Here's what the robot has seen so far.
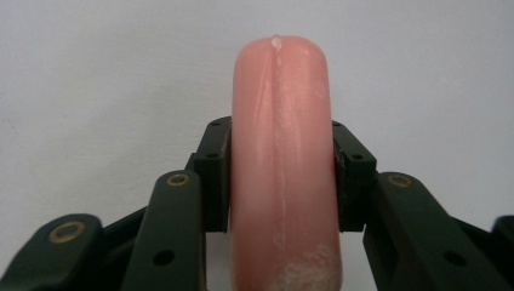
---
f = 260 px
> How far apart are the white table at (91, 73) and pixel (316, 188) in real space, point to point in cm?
12 cm
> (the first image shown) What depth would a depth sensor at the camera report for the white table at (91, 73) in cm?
12 cm
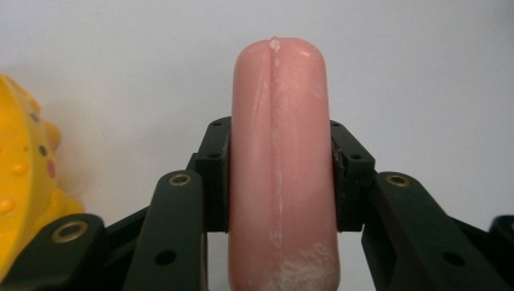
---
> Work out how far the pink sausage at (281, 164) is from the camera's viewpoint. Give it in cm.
8 cm
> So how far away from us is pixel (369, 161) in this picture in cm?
8 cm
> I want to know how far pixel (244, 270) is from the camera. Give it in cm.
7 cm
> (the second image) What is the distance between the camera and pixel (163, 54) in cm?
22 cm
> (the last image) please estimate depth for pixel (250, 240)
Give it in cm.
8 cm
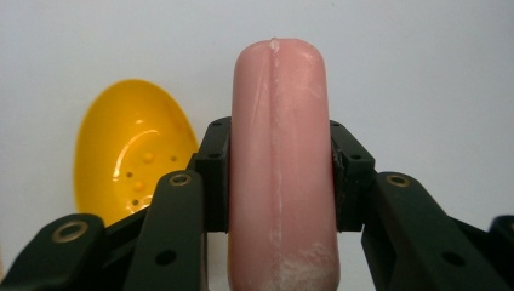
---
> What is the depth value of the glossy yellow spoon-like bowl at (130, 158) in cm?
18 cm
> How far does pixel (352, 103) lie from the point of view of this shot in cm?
26 cm
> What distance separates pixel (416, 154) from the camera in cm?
24 cm
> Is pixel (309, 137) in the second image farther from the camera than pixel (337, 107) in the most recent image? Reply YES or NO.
NO
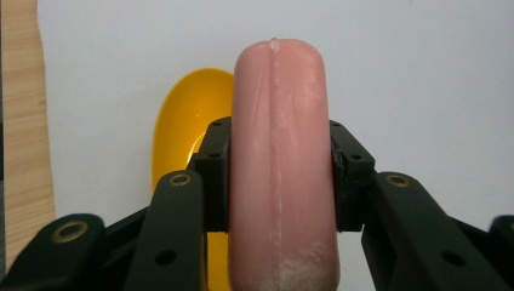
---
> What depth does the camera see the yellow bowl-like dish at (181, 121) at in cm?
16 cm
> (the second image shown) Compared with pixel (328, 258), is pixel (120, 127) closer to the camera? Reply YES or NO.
NO
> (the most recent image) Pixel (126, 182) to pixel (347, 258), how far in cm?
16 cm
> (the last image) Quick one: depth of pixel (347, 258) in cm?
18 cm
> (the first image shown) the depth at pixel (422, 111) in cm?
14 cm
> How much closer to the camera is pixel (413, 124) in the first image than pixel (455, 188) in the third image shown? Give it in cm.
9 cm
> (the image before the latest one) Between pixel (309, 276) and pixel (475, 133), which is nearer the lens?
pixel (309, 276)
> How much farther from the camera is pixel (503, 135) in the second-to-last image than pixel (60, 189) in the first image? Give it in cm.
15 cm
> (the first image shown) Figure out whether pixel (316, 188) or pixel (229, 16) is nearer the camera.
pixel (316, 188)
